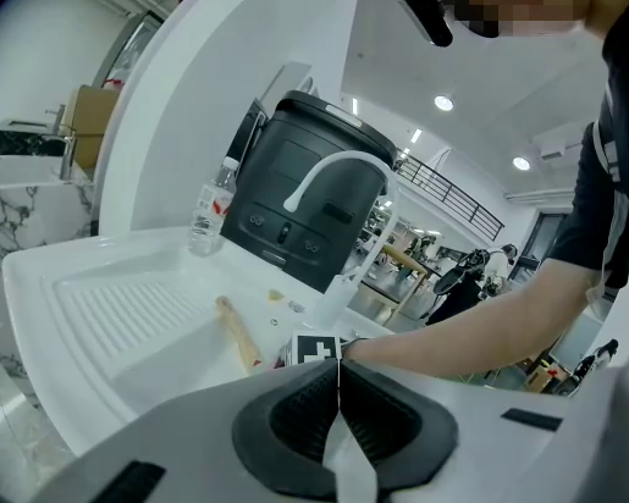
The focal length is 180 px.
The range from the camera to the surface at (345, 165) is 2.1 feet.
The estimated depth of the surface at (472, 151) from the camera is 13.0 feet.
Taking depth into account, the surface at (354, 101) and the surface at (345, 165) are 20.1 feet apart.
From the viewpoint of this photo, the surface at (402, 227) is 17.2 feet away.
